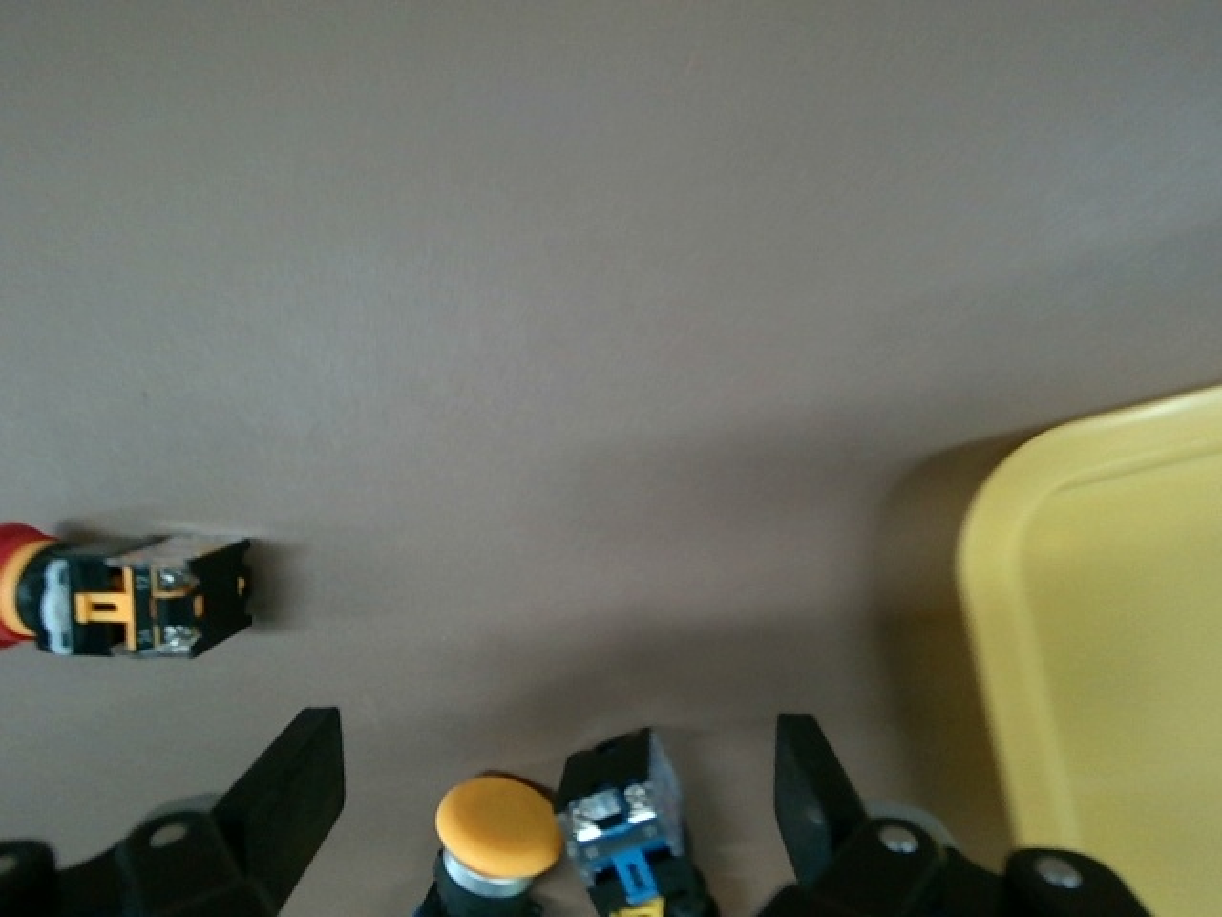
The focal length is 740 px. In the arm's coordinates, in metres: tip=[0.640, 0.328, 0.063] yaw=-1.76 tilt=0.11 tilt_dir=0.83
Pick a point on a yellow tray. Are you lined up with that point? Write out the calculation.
Yellow tray: at (1093, 530)
Where the gripper would land: (600, 637)
Gap right in the image ≈ 0.147 m
Gap up in the image ≈ 0.034 m
Image right, in the arm's axes = (cos(yaw), sin(yaw)) = (cos(-1.76), sin(-1.76)) = (-0.188, -0.982)
Image up, in the arm's axes = (-sin(yaw), cos(yaw)) = (0.982, -0.188)
Move = gap right × image right + gap up × image up = 0.147 × (-0.188, -0.982) + 0.034 × (0.982, -0.188) = (0.006, -0.151) m
Goal = tip + move = (0.640, 0.328) + (0.006, -0.151) = (0.646, 0.177) m
Distance to move = √(0.006² + (-0.151)²) = 0.151 m
Lined up (within 0.02 m)? 0.151 ≥ 0.02, so no
